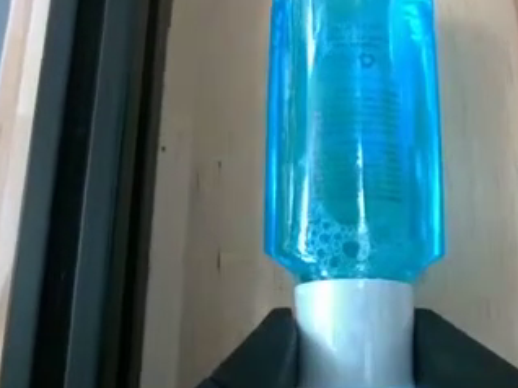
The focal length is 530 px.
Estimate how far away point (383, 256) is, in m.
0.092
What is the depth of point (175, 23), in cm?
12.0
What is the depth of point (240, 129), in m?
0.113
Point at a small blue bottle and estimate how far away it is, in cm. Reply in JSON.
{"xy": [354, 157], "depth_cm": 9.5}
